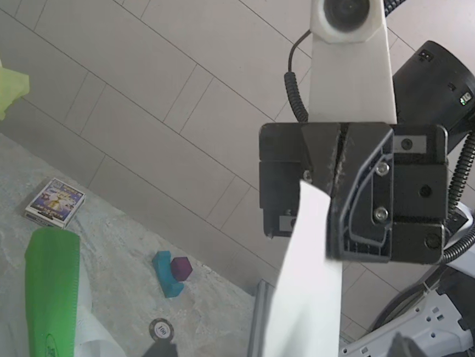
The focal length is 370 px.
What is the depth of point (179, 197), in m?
0.756
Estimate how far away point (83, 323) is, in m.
0.242
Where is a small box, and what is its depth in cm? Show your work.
Position in the image: (57, 202)
Opposite edges: (38, 193), (72, 216)
Span in pixels = √((72 − 38)² + (216 − 193)²) = 41 px
Real span ≈ 6.4 cm
Depth = focal length × real span / span in pixels = 370 × 6.4 / 41 = 57.8 cm
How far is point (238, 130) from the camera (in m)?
0.707
